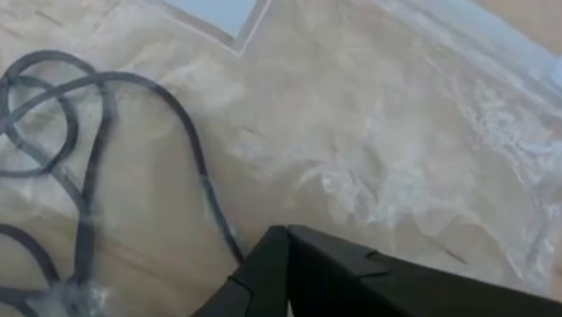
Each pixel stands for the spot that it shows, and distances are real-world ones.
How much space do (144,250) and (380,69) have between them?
0.08 meters

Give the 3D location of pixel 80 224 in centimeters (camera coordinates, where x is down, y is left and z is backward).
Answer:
(1.7, 5.1, -10.0)

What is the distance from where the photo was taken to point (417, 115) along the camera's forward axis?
118 mm

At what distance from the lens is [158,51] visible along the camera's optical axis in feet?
0.34

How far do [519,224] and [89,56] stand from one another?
0.416 ft

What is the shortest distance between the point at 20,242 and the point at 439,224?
0.363 ft

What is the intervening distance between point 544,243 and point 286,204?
7.7 cm

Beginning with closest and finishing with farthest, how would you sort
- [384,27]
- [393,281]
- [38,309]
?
[393,281] < [38,309] < [384,27]

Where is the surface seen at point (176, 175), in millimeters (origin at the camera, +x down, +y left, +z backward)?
(4, 27, -105)

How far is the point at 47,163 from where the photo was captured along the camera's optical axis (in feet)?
0.32

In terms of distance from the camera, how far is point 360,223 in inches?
4.48

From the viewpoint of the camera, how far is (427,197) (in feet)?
0.39

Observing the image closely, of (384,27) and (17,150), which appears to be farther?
(384,27)

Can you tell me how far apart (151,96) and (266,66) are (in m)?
0.03

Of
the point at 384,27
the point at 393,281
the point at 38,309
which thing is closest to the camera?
the point at 393,281

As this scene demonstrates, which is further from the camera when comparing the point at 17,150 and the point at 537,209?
the point at 537,209

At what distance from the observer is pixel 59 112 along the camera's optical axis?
0.10m

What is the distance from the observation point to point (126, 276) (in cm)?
10.2

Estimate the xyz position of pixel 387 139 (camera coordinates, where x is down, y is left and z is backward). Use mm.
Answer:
(-5, -29, -116)

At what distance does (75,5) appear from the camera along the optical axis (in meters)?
0.10

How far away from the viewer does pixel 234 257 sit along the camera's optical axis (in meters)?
0.11
